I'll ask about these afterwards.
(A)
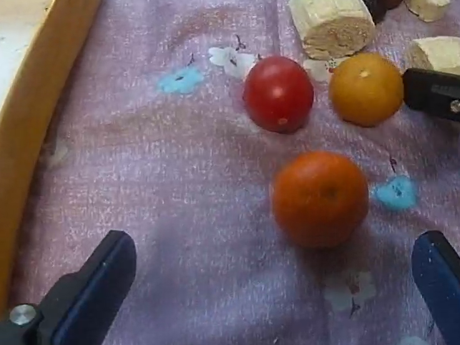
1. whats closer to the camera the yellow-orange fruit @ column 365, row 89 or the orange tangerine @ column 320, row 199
the orange tangerine
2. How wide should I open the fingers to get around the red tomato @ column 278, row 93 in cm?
3.0 centimetres
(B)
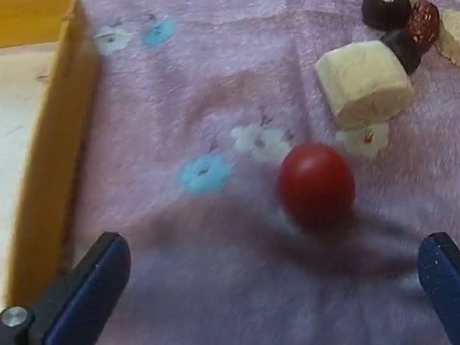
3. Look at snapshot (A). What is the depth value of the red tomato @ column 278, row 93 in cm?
15.2 centimetres
